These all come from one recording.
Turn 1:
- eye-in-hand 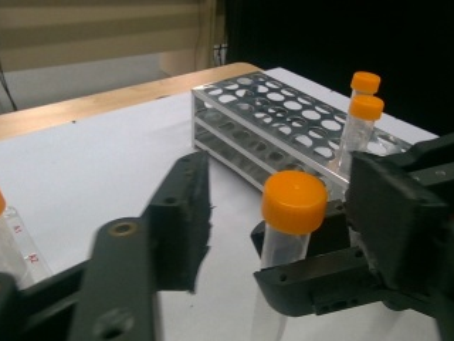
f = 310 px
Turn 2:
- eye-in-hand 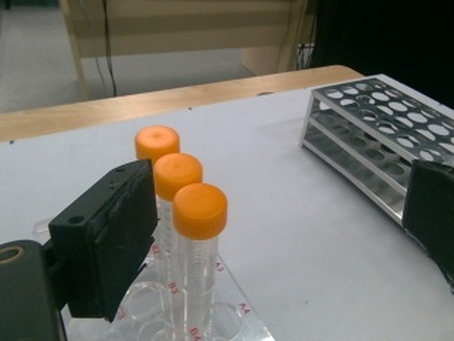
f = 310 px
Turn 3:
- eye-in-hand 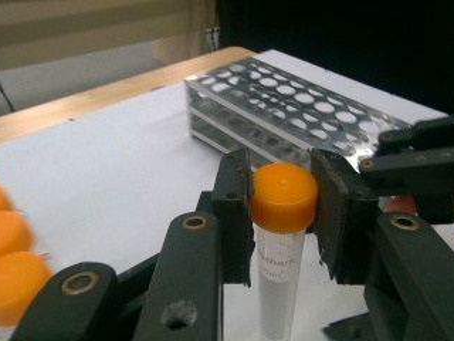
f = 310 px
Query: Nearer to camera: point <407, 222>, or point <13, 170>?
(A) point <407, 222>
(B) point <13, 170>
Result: A
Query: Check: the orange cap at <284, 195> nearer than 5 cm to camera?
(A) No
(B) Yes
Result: A
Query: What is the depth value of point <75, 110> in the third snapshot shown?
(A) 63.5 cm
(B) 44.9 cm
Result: B
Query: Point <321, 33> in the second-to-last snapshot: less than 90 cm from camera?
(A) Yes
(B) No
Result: B
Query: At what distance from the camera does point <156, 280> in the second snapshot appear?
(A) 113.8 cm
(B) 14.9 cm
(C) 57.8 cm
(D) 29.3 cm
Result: B
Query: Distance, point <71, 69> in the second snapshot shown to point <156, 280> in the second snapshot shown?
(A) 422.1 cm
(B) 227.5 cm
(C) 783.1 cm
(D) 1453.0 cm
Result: B
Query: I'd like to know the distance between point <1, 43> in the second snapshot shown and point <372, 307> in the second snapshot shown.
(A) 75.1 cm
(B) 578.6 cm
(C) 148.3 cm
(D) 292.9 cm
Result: D
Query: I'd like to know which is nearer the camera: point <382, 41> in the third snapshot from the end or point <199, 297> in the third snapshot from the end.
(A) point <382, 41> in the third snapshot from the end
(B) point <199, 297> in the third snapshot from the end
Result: B
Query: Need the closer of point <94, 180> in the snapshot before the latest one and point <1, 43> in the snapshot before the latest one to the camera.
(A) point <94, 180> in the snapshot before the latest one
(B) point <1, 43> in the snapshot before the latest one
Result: A
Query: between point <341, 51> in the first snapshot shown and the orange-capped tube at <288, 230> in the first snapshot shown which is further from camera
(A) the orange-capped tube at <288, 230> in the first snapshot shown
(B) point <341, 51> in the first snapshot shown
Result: B
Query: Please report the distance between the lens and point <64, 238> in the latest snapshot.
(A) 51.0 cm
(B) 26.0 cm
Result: B
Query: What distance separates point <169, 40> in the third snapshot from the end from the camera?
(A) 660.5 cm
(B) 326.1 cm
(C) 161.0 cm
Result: C
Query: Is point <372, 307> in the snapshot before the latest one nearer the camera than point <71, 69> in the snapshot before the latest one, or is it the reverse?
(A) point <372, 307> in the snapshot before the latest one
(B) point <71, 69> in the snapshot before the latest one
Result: A
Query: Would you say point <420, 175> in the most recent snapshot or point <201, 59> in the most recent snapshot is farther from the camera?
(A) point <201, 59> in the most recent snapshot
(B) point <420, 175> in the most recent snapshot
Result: A
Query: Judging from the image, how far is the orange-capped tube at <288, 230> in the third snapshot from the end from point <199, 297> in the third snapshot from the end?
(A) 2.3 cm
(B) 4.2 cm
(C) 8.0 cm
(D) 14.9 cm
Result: D
